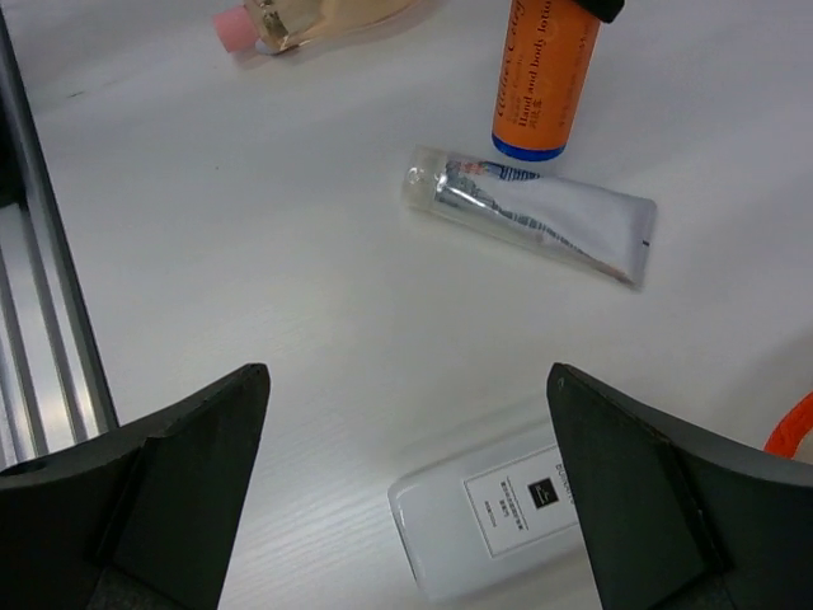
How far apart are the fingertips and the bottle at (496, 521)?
about 19.2cm
